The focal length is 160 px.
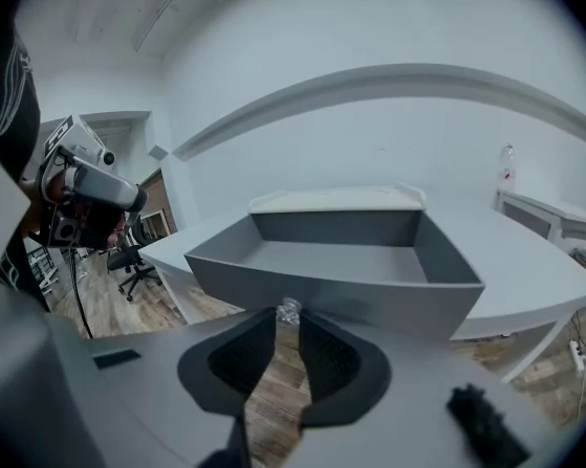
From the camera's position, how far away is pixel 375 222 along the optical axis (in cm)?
16.9

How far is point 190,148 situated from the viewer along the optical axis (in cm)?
159.7

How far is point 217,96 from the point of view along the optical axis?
1048 millimetres

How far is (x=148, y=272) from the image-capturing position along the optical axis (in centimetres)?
160.6

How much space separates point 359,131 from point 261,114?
2.570 feet

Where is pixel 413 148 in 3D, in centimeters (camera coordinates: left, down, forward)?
(-72.7, -50.9, 74.6)

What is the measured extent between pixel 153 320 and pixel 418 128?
2403 millimetres

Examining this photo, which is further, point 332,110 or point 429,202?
point 332,110

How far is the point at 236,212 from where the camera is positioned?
0.643 m

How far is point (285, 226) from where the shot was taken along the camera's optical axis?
224 mm

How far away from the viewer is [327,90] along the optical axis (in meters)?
0.817

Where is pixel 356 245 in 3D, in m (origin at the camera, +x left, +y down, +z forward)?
(-0.082, 0.015, 0.196)

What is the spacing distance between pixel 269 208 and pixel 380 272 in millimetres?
157

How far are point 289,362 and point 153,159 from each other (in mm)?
3368

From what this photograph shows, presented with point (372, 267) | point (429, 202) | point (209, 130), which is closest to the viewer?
point (372, 267)

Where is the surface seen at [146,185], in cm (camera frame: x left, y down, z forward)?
(325.9, -106.0, 264.6)

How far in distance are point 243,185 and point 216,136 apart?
63.0cm

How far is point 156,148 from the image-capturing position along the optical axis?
1525 millimetres

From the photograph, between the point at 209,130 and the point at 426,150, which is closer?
the point at 426,150

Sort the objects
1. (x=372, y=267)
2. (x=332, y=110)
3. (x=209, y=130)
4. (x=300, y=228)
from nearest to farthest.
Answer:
1. (x=372, y=267)
2. (x=300, y=228)
3. (x=332, y=110)
4. (x=209, y=130)

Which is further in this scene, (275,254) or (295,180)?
(295,180)

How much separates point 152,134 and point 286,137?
1935 millimetres

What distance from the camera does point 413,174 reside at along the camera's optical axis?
803 mm
